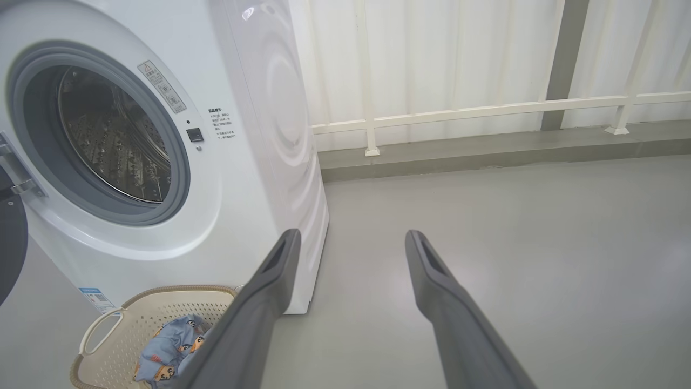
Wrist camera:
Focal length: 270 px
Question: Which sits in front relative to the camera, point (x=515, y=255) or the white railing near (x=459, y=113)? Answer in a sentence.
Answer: Of point (x=515, y=255) and the white railing near (x=459, y=113), the one in front from the camera's view is point (x=515, y=255).

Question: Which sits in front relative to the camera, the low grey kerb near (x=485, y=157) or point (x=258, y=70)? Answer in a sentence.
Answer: Of the low grey kerb near (x=485, y=157) and point (x=258, y=70), the one in front from the camera's view is point (x=258, y=70).

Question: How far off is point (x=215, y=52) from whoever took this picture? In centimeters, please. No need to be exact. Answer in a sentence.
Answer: The distance from the camera to point (x=215, y=52) is 36 centimeters.

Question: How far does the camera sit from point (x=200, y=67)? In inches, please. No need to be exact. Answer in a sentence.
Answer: From the viewpoint of this photo, point (x=200, y=67) is 14 inches away.

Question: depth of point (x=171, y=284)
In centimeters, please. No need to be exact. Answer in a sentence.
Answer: From the viewpoint of this photo, point (x=171, y=284) is 63 centimeters away.

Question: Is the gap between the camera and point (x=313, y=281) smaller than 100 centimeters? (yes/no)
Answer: yes

